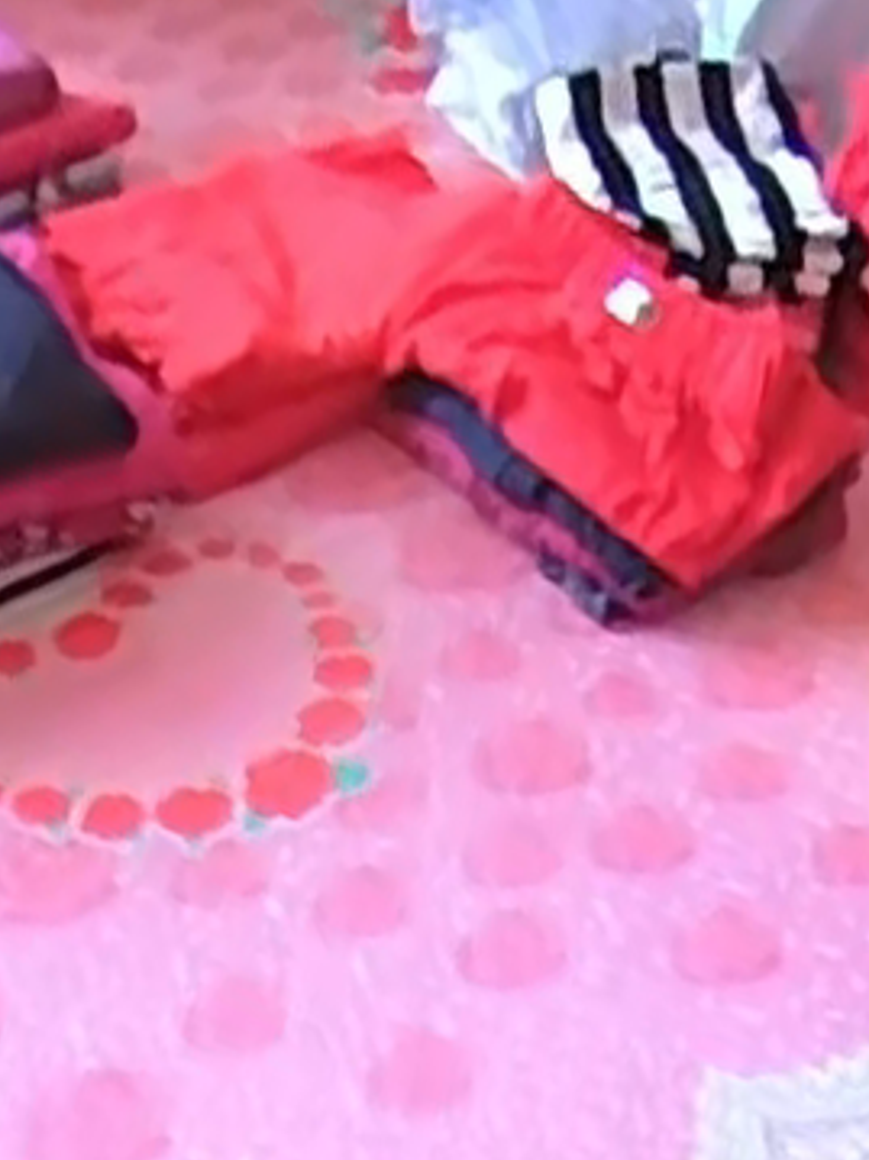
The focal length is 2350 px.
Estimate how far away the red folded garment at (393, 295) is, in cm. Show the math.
Opposite edges: (46, 253), (863, 430)
Real size ≈ 37.2 cm
Size in pixels = √((863 − 46)² + (430 − 253)²) = 836 px
Distance from the camera = focal length × real size / size in pixels = 2350 × 37.2 / 836 = 104.6 cm
